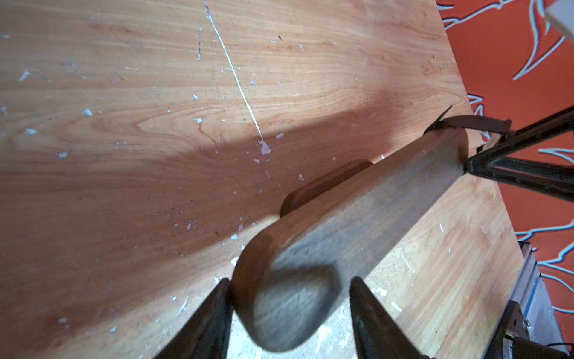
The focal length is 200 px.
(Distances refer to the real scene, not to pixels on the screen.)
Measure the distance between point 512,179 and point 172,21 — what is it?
0.323 meters

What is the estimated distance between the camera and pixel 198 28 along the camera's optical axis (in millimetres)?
174

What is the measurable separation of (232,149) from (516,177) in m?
0.253

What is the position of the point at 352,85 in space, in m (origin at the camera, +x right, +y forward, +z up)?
(0.081, 0.265, 0.109)

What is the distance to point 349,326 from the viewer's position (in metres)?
0.193

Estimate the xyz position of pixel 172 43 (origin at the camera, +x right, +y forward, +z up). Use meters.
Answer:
(-0.095, 0.161, 0.098)

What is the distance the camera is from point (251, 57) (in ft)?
0.643

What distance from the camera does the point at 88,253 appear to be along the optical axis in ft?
0.378

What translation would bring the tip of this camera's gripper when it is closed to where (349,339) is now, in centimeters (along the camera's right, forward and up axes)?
(5.6, 9.4, -9.6)

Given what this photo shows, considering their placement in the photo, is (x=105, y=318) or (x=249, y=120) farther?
(x=249, y=120)

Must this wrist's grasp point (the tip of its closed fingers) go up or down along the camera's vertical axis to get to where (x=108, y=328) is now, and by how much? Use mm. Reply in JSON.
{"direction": "down", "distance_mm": 32}

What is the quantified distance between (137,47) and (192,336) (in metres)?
0.179

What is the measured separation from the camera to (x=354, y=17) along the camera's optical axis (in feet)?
0.978

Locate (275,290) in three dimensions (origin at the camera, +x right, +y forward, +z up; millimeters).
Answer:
(-6, 76, -41)

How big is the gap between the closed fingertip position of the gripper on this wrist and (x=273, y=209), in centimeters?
8.6

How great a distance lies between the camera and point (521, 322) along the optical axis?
0.360 meters

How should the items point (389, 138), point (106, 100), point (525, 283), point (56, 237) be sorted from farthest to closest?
point (525, 283) > point (389, 138) > point (106, 100) > point (56, 237)

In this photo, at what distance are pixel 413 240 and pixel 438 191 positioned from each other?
0.136m

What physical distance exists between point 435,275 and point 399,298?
8.5 centimetres

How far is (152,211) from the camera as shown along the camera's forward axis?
0.134 metres

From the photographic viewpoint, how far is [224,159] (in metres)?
0.164

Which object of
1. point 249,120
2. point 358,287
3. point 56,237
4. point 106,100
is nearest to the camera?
point 358,287

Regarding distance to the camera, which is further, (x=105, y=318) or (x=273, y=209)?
(x=273, y=209)

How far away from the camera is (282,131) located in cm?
19.7

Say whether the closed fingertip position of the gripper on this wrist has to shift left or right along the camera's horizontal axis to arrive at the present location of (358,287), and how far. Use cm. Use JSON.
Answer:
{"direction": "right", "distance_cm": 2.9}

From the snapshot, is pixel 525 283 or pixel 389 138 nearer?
pixel 389 138

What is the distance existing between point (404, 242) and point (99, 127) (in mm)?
318
